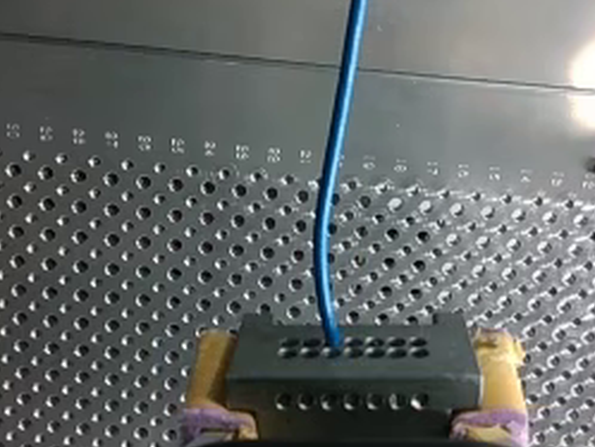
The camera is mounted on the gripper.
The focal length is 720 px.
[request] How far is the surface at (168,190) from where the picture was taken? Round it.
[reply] 46 cm.
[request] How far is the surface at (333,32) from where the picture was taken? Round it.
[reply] 43 cm.
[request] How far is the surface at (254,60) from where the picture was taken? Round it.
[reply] 44 cm.
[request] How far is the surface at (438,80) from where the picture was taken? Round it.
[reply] 44 cm.
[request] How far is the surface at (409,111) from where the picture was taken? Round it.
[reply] 44 cm.
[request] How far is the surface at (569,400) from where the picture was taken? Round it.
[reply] 49 cm.
